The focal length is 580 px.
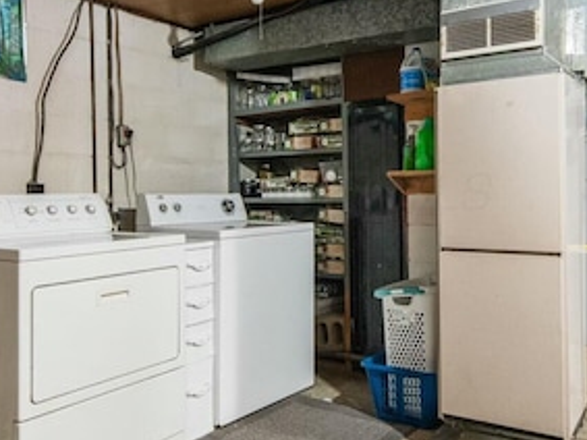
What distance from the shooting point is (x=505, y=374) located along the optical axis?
221 centimetres

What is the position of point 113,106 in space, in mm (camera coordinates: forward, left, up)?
(3580, 1062, 689)

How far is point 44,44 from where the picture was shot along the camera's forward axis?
326cm

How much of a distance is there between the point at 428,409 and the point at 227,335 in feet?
3.39

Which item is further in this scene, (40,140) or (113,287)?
(40,140)

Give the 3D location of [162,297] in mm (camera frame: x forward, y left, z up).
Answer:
(2549, 538, -323)

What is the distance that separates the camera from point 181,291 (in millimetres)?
2648

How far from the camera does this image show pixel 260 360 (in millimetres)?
3077

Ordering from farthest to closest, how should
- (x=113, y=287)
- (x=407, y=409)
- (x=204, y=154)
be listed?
(x=204, y=154) > (x=407, y=409) > (x=113, y=287)

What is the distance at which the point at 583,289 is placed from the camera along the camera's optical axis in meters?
2.34

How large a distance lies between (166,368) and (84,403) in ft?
1.26

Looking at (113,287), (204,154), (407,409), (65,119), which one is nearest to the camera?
(113,287)

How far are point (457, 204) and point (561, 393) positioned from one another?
81 centimetres

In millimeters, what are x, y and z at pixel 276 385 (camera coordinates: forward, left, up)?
(3180, 71, -878)

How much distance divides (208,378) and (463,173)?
1552 mm

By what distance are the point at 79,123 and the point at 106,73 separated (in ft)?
1.17

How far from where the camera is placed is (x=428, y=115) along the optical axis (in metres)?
2.81

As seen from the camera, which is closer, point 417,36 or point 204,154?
point 417,36

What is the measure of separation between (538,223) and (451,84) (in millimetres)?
697

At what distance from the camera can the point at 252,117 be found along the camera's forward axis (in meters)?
4.39

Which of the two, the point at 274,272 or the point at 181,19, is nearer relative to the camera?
the point at 274,272

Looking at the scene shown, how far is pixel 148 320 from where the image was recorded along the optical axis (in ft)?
8.17

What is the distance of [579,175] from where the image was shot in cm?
225
